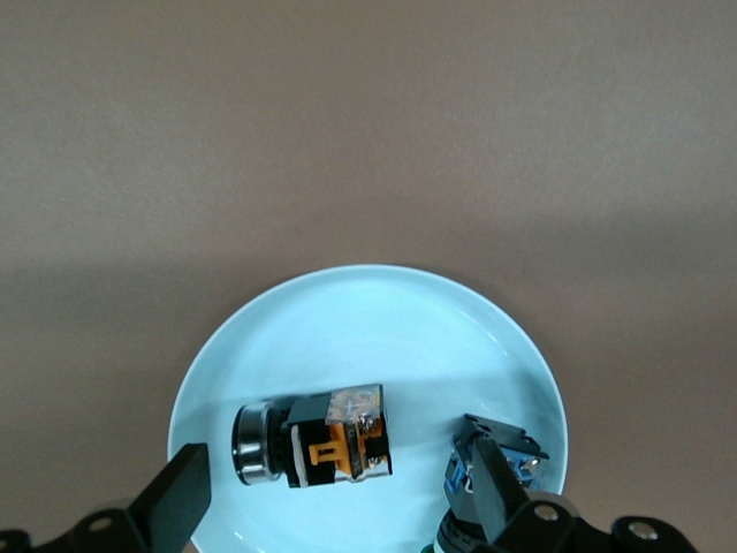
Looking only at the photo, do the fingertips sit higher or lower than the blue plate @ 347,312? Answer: Lower
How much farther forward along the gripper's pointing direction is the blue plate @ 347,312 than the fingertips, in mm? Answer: Approx. 53 millimetres
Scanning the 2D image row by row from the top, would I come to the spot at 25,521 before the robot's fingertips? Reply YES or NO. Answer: NO
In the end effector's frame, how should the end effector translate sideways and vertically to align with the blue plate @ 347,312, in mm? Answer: 2 millimetres left, 43 millimetres up
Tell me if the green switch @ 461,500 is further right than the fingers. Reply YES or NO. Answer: YES
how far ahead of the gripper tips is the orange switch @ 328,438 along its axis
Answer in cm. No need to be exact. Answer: Approx. 2 centimetres
